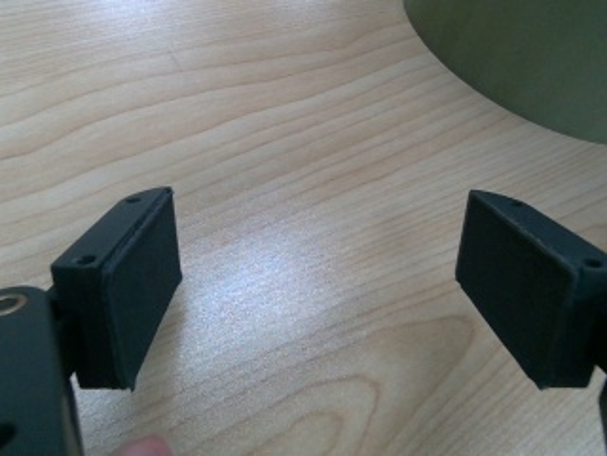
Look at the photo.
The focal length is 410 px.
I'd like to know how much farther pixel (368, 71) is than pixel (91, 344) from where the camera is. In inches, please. 4.2
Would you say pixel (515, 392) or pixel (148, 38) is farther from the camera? pixel (148, 38)
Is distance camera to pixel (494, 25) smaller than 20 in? Yep
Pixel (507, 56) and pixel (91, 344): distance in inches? 7.0
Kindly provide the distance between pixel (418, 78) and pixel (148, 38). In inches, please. 4.5
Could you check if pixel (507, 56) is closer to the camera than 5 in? Nope
